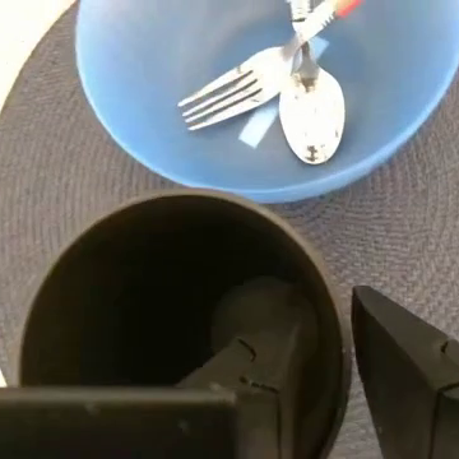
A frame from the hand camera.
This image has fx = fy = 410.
<question>Where's the fork located at (249,84) relative to the claw, left or right?
[a] right [b] left</question>
<answer>b</answer>
<question>How far must the arm move sideways so the gripper is aligned with the light blue bowl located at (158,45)?
[a] 7.9 centimetres to the right [b] 7.9 centimetres to the left</question>
<answer>b</answer>
<question>remaining end effector advance to the spoon?
[a] 6.1 centimetres [b] 26.2 centimetres [c] 12.7 centimetres</question>
<answer>c</answer>
<question>How far is the light blue bowl from where the picture was taken?
[a] 21.9 centimetres [b] 34.3 centimetres [c] 14.0 centimetres [d] 9.0 centimetres</question>
<answer>a</answer>
